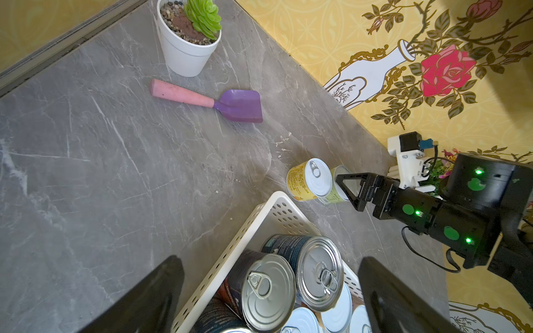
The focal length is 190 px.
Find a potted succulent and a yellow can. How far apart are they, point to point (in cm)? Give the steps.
Potted succulent: at (189, 29), depth ~ 28.5 cm
Yellow can: at (309, 179), depth ~ 36.1 cm
Difference across the image ~ 30.0 cm
Depth difference = 36.1 - 28.5 = 7.6 cm
Total distance = sqrt(difference across the image**2 + depth difference**2) = sqrt(30.0**2 + 7.6**2) = 30.9 cm
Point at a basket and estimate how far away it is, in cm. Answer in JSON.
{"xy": [276, 216], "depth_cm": 34.6}
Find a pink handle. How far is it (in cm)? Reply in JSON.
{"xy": [163, 89], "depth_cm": 29.3}
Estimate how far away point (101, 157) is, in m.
0.255
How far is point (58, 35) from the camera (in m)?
0.300
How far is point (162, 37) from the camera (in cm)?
28.6
